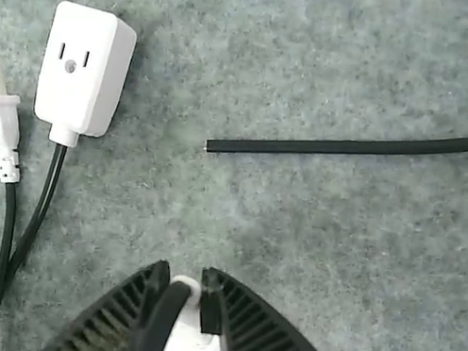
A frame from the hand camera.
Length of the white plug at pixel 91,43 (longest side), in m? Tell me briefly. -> Probably 0.060 m.
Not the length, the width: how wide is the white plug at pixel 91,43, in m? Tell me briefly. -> Around 0.036 m across.
